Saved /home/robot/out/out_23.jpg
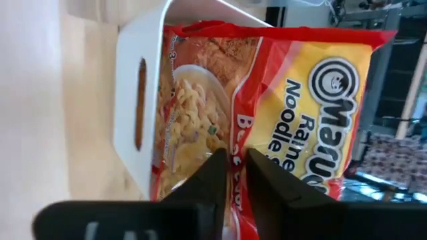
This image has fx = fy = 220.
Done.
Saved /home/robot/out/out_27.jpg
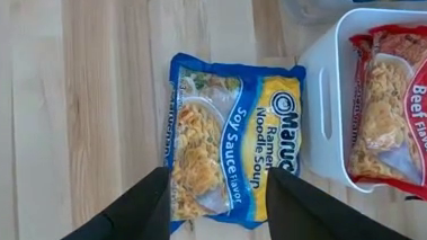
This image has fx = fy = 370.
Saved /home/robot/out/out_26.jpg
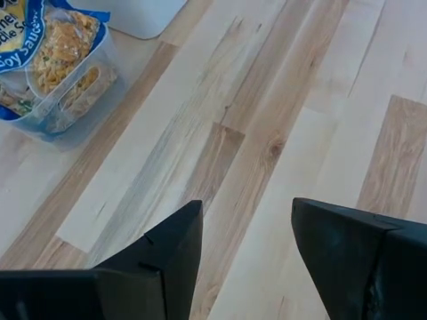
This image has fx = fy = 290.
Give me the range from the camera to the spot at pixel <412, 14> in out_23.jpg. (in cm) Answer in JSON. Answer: {"answer_cm": 208.8}
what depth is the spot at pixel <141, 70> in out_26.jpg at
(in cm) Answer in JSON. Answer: {"answer_cm": 36.3}
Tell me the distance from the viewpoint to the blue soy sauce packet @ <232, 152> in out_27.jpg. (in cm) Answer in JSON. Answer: {"answer_cm": 30.6}
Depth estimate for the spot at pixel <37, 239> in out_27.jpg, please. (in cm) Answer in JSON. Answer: {"answer_cm": 29.5}
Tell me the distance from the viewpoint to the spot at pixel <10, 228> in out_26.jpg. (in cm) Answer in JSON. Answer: {"answer_cm": 29.4}
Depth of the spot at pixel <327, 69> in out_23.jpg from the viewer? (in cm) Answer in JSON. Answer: {"answer_cm": 9.7}
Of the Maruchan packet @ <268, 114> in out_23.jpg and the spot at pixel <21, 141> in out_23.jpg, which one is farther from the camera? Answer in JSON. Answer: {"answer": "spot at pixel <21, 141> in out_23.jpg"}
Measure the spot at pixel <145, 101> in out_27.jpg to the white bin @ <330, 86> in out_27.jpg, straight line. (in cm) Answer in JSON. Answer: {"answer_cm": 15.5}
